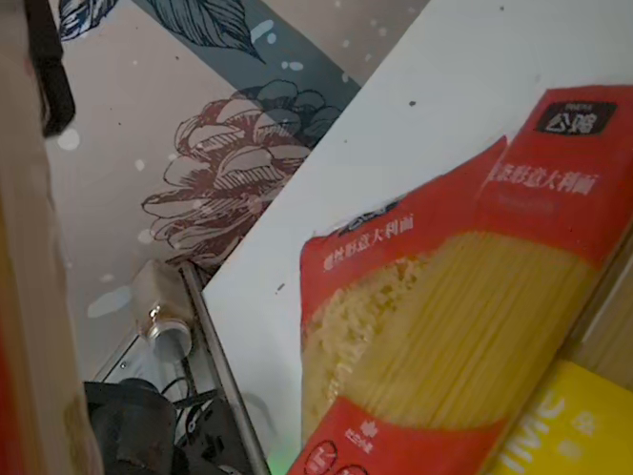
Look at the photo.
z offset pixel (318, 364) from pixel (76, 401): 34.1 centimetres.
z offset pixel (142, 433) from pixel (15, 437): 32.5 centimetres.
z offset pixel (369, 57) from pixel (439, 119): 17.0 centimetres.
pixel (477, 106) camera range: 53.9 centimetres.
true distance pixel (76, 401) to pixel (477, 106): 47.6 centimetres.
